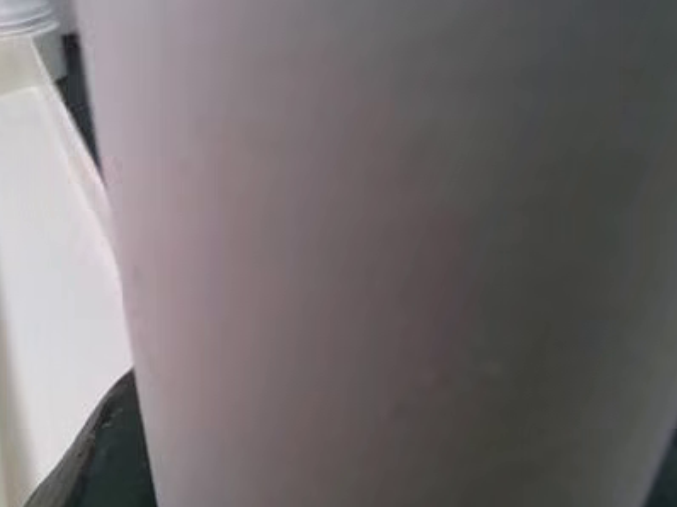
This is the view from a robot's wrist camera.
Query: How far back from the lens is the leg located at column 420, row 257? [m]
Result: 0.049 metres
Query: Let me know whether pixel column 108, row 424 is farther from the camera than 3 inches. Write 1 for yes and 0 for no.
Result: 0
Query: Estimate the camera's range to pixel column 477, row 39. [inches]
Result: 1.7 inches
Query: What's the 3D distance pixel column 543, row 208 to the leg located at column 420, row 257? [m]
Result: 0.009 metres
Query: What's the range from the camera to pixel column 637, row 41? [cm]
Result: 4.5 centimetres
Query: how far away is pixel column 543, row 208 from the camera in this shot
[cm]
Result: 4.8 centimetres
